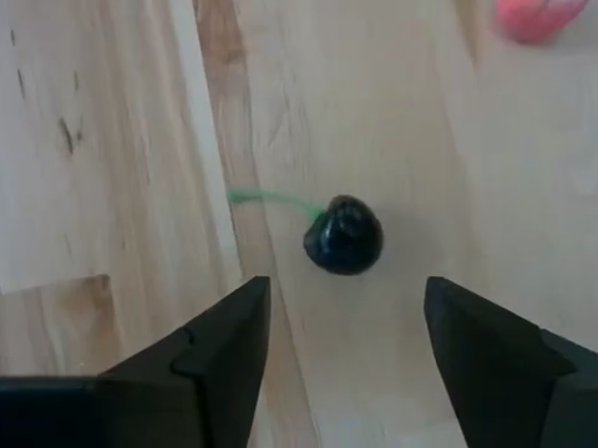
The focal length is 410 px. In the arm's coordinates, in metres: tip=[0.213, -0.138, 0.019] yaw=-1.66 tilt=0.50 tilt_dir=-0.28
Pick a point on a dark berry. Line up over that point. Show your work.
Dark berry: pixel (344, 234)
Spot straight below the gripper: (336, 295)
Gap right in the picture ~ 0.000 m
Gap up in the picture ~ 0.019 m
Picture right, in the arm's axes = (cos(yaw), sin(yaw)) = (cos(-1.66), sin(-1.66)) = (-0.089, -0.996)
Picture up, in the arm's axes = (-sin(yaw), cos(yaw)) = (0.996, -0.089)
Move = gap right * picture right + gap up * picture up = 0.000 * (-0.089, -0.996) + 0.019 * (0.996, -0.089) = (0.019, -0.002) m
Goal = tip + move = (0.213, -0.138) + (0.019, -0.002) = (0.232, -0.140) m
Distance to move = sqrt(0.019**2 + (-0.002)**2) = 0.019 m
Lined up already (within 0.02 m)? 0.019 < 0.02, so yes
